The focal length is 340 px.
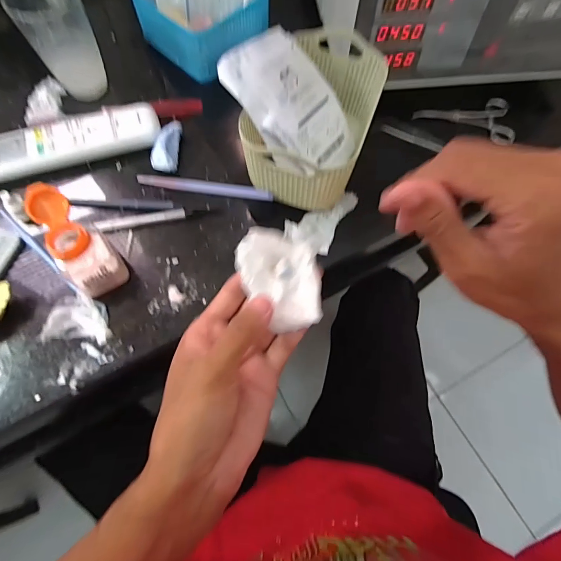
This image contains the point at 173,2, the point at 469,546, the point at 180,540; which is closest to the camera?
the point at 180,540

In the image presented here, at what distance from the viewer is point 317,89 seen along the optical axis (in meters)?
0.359

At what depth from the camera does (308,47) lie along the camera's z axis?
1.223ft

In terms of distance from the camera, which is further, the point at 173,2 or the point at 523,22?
the point at 173,2

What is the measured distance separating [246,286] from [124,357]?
0.472 feet

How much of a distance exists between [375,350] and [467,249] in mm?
491

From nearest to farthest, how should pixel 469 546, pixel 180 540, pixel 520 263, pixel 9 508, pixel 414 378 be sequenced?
pixel 520 263
pixel 180 540
pixel 469 546
pixel 414 378
pixel 9 508

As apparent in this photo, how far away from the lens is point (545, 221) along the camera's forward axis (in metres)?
0.147

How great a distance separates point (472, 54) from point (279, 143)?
266 millimetres

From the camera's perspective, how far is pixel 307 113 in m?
0.347

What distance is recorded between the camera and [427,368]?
1.038 meters

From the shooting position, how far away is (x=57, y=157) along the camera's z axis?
350 mm

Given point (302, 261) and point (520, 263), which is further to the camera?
point (302, 261)

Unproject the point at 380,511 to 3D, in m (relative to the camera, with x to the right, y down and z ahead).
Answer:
(0.107, 0.247, 0.368)

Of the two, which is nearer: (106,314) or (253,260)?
(253,260)

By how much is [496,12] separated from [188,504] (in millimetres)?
523

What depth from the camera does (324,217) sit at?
376 mm

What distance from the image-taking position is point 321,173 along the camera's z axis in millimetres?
309

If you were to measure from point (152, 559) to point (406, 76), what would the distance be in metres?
0.508

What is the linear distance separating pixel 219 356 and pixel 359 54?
1.154 feet

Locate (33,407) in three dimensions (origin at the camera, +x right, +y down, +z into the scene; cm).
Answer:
(-20.1, 10.3, 28.1)

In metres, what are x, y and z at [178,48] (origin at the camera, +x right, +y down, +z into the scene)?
(-0.127, -0.290, 0.430)

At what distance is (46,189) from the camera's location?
0.877ft
